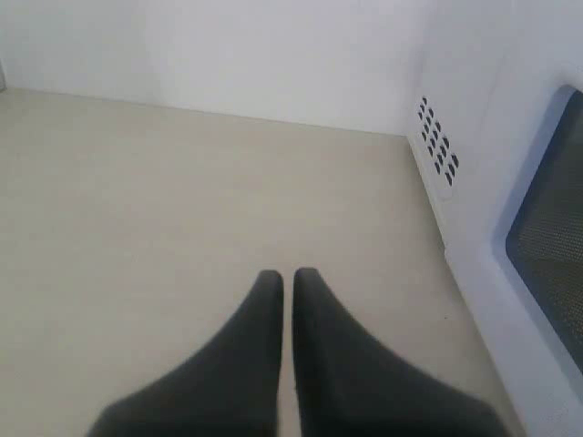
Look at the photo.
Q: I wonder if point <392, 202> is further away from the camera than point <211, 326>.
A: Yes.
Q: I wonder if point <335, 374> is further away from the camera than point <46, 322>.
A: No.
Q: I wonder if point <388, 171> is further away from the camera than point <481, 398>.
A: Yes.
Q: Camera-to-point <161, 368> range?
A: About 288 mm.
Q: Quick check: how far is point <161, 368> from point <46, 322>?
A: About 92 mm.
